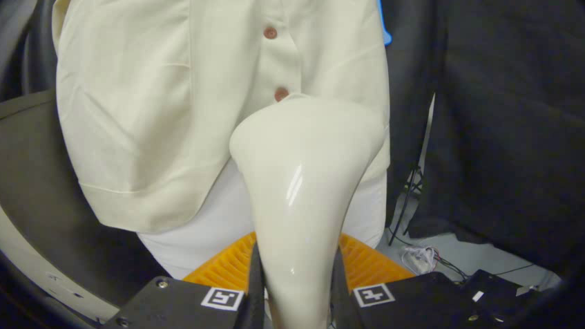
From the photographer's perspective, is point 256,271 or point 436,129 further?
point 436,129

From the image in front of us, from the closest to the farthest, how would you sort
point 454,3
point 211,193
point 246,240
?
point 246,240 → point 211,193 → point 454,3

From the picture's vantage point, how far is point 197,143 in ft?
0.721

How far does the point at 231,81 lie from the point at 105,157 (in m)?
0.168

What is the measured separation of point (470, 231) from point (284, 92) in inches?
51.89

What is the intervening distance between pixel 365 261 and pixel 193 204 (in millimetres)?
201

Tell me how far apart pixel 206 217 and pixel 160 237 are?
7.1 cm

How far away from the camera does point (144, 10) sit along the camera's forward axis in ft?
0.462

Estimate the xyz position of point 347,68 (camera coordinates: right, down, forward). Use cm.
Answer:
(6.5, -12.8, 23.9)

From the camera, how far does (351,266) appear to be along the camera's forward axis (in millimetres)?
104

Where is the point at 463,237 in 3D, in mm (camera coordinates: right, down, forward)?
(949, 510, 949)

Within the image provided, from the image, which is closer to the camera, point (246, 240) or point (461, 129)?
point (246, 240)

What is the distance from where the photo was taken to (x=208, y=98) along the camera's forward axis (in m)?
0.205

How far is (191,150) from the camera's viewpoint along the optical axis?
0.220 meters

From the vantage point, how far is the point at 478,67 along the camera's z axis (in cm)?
52.9

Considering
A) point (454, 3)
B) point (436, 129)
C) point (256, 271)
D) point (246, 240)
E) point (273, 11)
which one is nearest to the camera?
point (256, 271)

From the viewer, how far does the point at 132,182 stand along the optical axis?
0.202 m

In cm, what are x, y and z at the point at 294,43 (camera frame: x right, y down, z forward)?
(0.1, -14.8, 21.1)

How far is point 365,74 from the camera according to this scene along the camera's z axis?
24.8 centimetres

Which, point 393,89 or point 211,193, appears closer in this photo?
point 211,193

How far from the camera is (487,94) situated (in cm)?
54.2

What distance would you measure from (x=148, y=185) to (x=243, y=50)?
0.193 m

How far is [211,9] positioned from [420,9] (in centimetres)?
77.8
